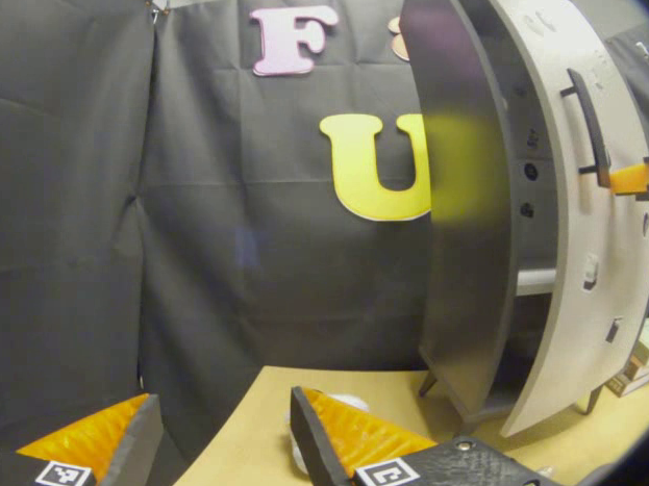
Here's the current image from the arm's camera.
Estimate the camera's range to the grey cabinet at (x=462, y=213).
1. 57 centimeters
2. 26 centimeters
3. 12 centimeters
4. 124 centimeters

1

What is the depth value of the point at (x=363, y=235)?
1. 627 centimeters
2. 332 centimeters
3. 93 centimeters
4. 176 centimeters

3

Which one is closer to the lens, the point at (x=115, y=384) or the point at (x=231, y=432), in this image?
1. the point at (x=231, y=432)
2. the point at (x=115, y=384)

1

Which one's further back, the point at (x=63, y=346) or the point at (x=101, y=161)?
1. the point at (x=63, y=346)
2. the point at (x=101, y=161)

2

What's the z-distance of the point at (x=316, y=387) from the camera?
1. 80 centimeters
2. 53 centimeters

1

